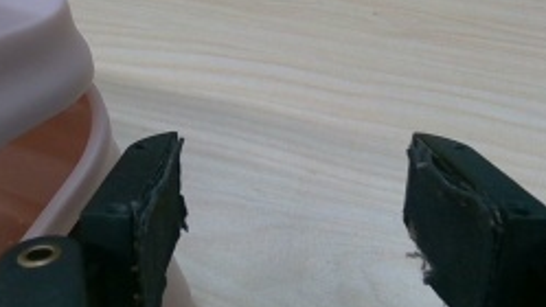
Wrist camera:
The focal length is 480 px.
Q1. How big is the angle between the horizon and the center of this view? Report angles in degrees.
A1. 55

